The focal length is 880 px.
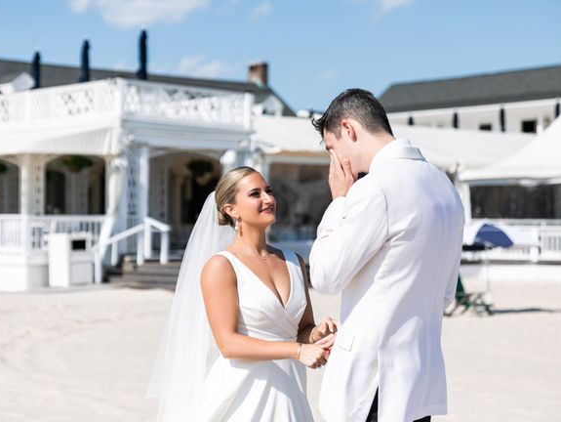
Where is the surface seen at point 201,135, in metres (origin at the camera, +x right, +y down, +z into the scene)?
(-1.81, -1.73, 20.18)

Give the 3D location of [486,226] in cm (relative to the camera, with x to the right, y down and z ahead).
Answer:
(361, 27, 1554)

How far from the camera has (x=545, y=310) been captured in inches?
615

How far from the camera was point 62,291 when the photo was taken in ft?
56.1

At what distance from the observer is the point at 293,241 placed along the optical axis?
2442 cm

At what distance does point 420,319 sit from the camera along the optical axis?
9.09 ft

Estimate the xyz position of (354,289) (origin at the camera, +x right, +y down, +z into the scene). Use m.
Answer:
(0.23, 0.24, 2.75)

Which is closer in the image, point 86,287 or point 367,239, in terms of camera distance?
point 367,239

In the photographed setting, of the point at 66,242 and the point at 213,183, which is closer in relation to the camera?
the point at 66,242

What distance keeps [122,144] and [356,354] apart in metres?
16.4

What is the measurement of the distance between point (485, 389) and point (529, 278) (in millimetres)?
14411

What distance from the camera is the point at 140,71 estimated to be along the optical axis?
22.9 metres

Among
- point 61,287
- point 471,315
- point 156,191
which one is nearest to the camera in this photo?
point 471,315

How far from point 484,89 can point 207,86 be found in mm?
19070

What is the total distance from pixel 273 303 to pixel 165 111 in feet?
54.8

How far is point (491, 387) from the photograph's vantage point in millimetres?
8742

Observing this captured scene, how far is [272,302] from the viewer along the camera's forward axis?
3.46m

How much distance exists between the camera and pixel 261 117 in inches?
1055

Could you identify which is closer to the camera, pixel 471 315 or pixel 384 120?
pixel 384 120

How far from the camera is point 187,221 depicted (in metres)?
24.9

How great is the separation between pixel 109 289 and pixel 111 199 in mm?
2278

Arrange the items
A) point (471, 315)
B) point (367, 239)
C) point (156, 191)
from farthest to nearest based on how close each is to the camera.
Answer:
point (156, 191) > point (471, 315) > point (367, 239)

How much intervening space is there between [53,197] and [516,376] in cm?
1766
